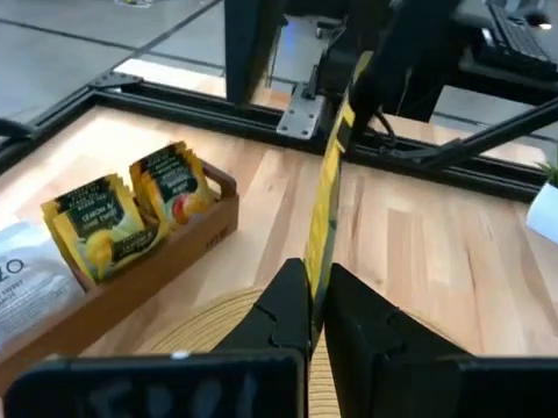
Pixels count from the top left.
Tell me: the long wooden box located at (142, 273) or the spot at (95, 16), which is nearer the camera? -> long wooden box located at (142, 273)
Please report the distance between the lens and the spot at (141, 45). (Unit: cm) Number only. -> 292.8
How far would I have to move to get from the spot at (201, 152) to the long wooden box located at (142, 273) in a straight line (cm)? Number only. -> 23.9
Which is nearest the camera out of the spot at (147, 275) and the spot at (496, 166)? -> spot at (147, 275)
